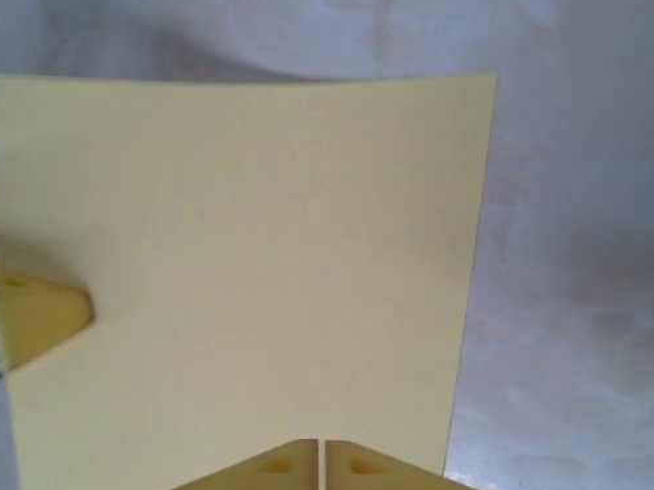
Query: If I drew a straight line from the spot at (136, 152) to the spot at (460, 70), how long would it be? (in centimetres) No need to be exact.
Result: about 12 centimetres
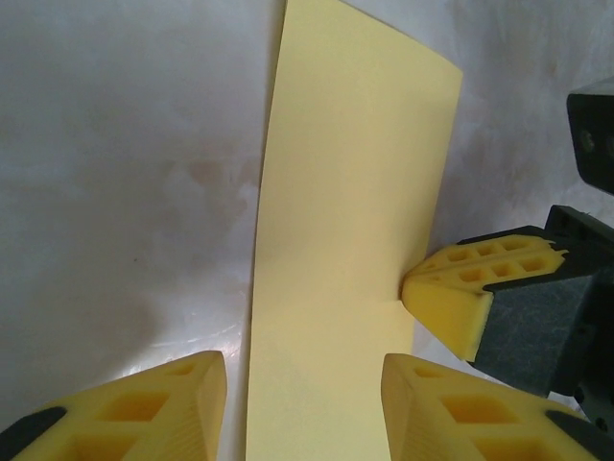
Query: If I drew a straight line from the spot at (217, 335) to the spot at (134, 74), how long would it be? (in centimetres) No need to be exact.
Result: about 8 centimetres
